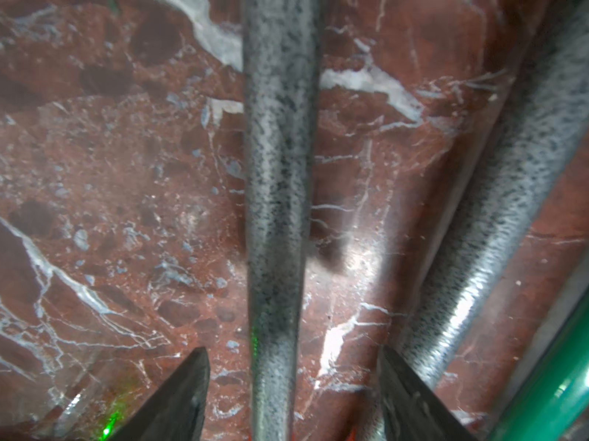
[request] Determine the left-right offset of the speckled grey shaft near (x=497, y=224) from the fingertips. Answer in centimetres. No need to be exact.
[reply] right 7
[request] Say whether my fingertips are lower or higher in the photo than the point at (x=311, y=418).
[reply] higher
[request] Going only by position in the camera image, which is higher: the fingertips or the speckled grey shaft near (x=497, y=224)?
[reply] the speckled grey shaft near (x=497, y=224)
